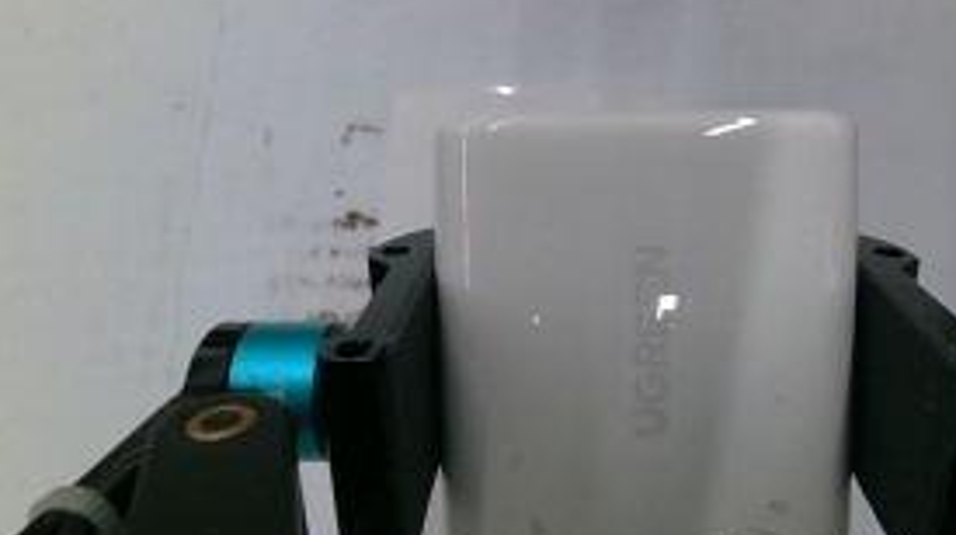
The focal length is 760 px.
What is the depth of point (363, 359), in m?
0.062
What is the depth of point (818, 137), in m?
0.072
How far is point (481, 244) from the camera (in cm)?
7.3
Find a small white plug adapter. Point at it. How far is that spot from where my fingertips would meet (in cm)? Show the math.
Where the fingertips would meet: pixel (634, 291), depth ~ 11.2 cm
Small white plug adapter: pixel (651, 237), depth ~ 7.3 cm
Ahead = object depth - fingertip depth = 7.3 - 11.2 = -3.9 cm
Right of the fingertips ~ -0.2 cm
Down from the fingertips ~ -0.6 cm
Total distance = sqrt(ahead**2 + right**2 + down**2) = sqrt((-3.9)**2 + (-0.2)**2 + (-0.6)**2) = 4.0 cm
